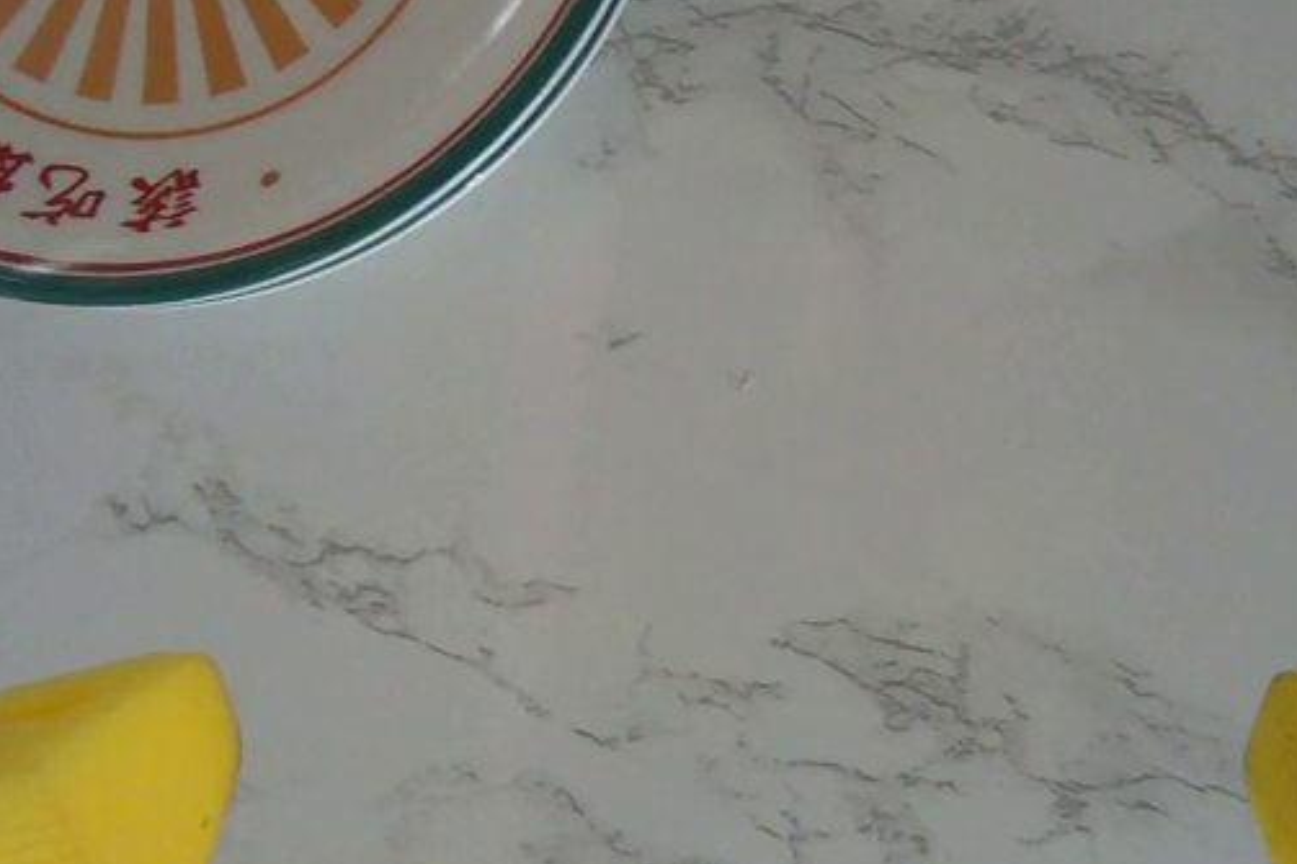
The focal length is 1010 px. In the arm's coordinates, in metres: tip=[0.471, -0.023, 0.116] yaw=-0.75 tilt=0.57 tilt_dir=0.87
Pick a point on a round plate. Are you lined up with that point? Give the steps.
Round plate: pixel (233, 32)
Spot straight below the gripper: (758, 582)
Error right in the picture ≈ -0.102 m
Error up in the picture ≈ 0.105 m
Picture right, in the arm's axes = (cos(yaw), sin(yaw)) = (cos(-0.75), sin(-0.75)) = (0.732, -0.682)
Picture up, in the arm's axes = (-sin(yaw), cos(yaw)) = (0.682, 0.732)
Move = error right × picture right + error up × picture up = -0.102 × (0.732, -0.682) + 0.105 × (0.682, 0.732) = (-0.003, 0.146) m
New position = tip + move = (0.471, -0.023) + (-0.003, 0.146) = (0.468, 0.123) m
Length of the move = √((-0.003)² + 0.146²) = 0.146 m
Lined up (within 0.02 m)? 0.146 ≥ 0.02, so no
